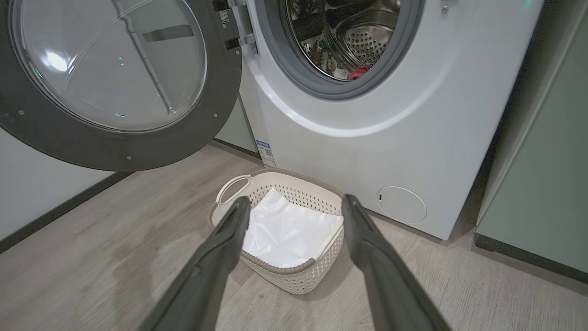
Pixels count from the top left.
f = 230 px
Work out whether the washing machine door @ (110, 78) or the floor @ (91, 276) is the more distant one.
(1) the washing machine door (2) the floor

(2)

Could you estimate how far the surface at (55, 48) is from the camera?
(1) 18.9 centimetres (2) 33.1 centimetres

(2)

how far away is the floor @ (91, 276) from the white sheet @ (285, 235)
(1) 15.1 centimetres (2) 29.7 centimetres (3) 58.4 centimetres (4) 115.1 centimetres

(3)

Give me the direct distance from the washing machine door @ (110, 78) to the basket @ (298, 280).
(1) 49.9 centimetres (2) 23.1 centimetres

(1)

